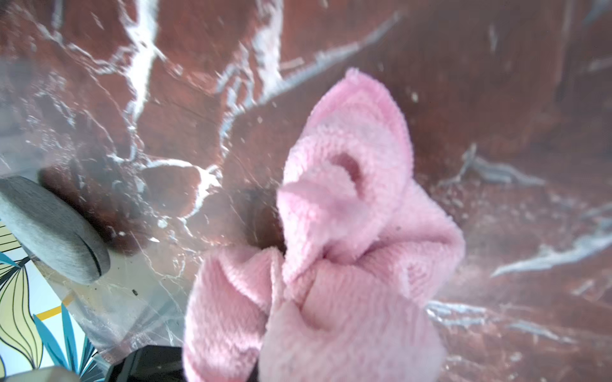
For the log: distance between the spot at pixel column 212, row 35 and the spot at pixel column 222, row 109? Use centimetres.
2.9 cm.
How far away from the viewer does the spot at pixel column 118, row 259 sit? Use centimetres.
23.4 cm.
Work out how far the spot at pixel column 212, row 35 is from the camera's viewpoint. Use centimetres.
9.4 cm.
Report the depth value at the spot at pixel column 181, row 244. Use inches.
6.7 in.
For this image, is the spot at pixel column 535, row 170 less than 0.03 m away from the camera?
No.
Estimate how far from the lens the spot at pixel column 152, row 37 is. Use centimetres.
10.8 cm.
